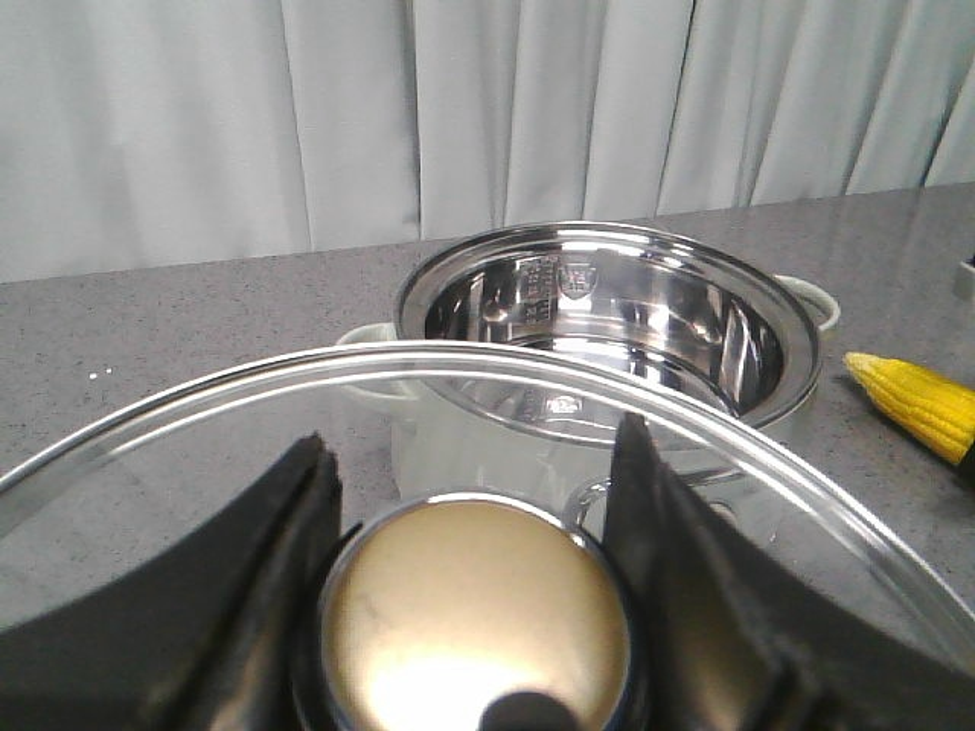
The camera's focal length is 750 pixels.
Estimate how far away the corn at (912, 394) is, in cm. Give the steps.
True span ≈ 4.3 cm
Opposite edges: (894, 419), (931, 370)
Span in pixels = √((931 − 894)² + (419 − 370)²) = 61 px
Distance from the camera = focal length × true span ÷ span in pixels = 750 × 4.3 ÷ 61 = 52.9 cm
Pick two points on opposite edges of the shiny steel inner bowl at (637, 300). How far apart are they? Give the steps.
True span ≈ 23.2 cm
Opposite edges: (430, 259), (818, 356)
Span in pixels = √((818 − 430)² + (356 − 259)²) = 400 px
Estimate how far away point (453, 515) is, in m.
0.10
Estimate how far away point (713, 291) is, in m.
0.48
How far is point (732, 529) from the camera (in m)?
0.09
